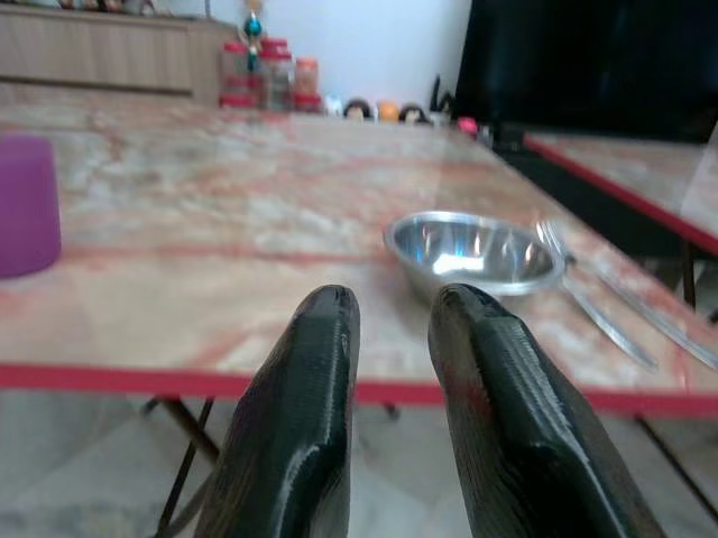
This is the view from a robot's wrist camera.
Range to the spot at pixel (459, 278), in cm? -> about 34.4cm
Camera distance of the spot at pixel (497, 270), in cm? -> about 34.3cm
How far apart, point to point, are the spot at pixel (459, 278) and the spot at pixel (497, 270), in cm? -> about 2.9cm
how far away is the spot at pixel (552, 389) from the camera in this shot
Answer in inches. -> about 2.4in
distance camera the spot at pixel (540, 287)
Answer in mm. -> about 279mm
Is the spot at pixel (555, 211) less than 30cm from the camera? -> no
